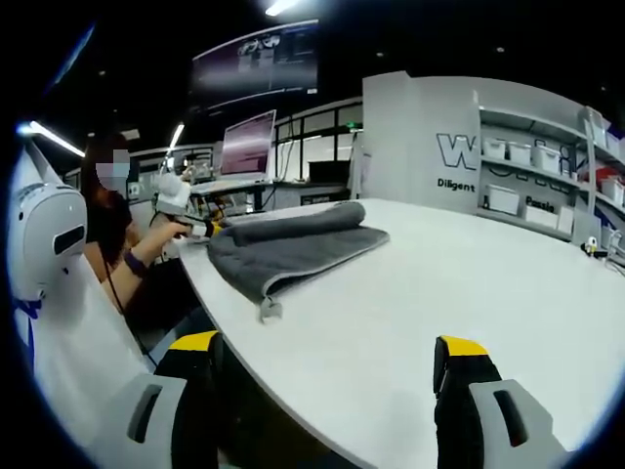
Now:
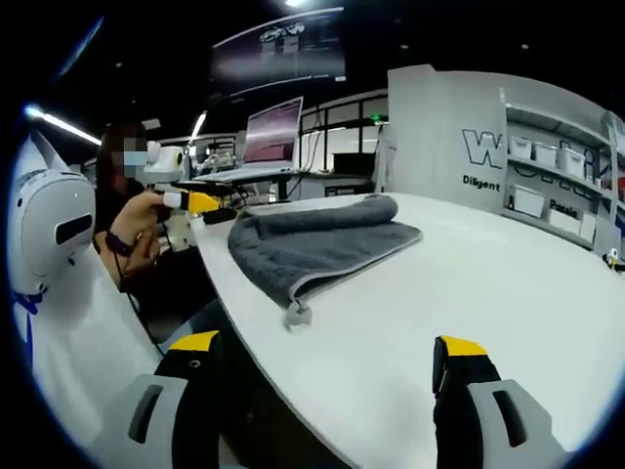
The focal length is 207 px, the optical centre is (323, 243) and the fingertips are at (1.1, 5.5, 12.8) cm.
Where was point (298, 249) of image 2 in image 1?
[271, 254]
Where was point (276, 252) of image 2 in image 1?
[251, 257]
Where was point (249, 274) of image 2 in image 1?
[227, 277]
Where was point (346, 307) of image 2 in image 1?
[314, 302]
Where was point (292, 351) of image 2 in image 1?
[268, 344]
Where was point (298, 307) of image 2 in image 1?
[269, 303]
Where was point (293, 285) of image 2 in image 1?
[265, 284]
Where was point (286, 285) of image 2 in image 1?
[259, 284]
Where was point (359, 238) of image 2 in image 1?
[329, 242]
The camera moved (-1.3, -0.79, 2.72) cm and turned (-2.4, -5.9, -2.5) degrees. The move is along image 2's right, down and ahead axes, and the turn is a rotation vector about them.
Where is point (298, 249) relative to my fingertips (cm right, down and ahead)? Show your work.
In image 1: (271, 254)
Lens distortion: small
Corrected for the turn = (271, 254) rotated by (2.4, 5.9, 2.5) degrees = (293, 243)
Disparity in y = 243 - 249 = -6 px, too small to triangulate
Estimated depth ~ 32.5 cm
Right of the camera = (x - centre x) * depth / focal length = (298 - 323) * 32.5 / 207 = -3.9 cm
Down from the camera = (y - centre y) * depth / focal length = (249 - 243) * 32.5 / 207 = 0.9 cm
From the fingertips = (right, down, depth) - fingertips = (-3.9, 0.9, 32.5) - (1.1, 5.5, 12.8) = (-5.0, -4.6, 19.7) cm
Between the fingers? no
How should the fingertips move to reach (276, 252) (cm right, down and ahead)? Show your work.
In image 1: (251, 257)
Lens distortion: small
Corrected for the turn = (251, 257) rotated by (2.4, 5.9, 2.5) degrees = (274, 245)
Disparity in y = 245 - 252 = -7 px, too small to triangulate
Estimated depth ~ 28.6 cm
Right of the camera = (x - centre x) * depth / focal length = (276 - 323) * 28.6 / 207 = -6.5 cm
Down from the camera = (y - centre y) * depth / focal length = (252 - 243) * 28.6 / 207 = 1.2 cm
From the fingertips = (right, down, depth) - fingertips = (-6.5, 1.2, 28.6) - (1.1, 5.5, 12.8) = (-7.6, -4.3, 15.8) cm
Between the fingers? no
